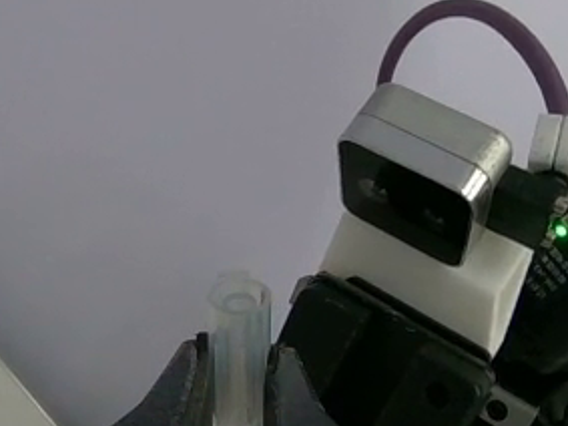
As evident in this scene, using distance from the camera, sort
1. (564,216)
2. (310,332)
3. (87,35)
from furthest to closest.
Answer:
(87,35)
(564,216)
(310,332)

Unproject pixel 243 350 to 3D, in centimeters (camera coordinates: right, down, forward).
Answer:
(-0.7, 2.4, 13.8)

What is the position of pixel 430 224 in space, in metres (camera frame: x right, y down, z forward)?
(0.040, 0.003, 0.217)

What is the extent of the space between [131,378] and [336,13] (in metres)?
0.437

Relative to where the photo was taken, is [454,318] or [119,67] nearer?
[454,318]

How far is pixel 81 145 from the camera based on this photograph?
0.786 metres

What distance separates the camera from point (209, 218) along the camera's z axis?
80.8 centimetres

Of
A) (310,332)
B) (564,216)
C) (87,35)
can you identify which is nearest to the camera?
(310,332)

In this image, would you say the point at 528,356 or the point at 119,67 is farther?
the point at 119,67

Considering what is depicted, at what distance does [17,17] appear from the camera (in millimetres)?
756

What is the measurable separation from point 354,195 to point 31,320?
67.2 centimetres

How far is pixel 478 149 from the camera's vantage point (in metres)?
0.205

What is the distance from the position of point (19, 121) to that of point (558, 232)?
0.626 m

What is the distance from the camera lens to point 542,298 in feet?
0.917

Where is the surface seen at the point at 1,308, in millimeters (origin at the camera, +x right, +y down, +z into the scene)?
(-299, 101, 822)

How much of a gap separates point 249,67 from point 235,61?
1.5 cm

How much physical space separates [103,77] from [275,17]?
0.177 meters

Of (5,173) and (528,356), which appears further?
(5,173)

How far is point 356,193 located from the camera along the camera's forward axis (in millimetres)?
229

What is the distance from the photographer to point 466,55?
2.563 ft

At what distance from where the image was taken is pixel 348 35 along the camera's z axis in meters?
0.772

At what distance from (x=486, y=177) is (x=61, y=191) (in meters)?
0.656

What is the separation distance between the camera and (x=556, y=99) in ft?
0.765
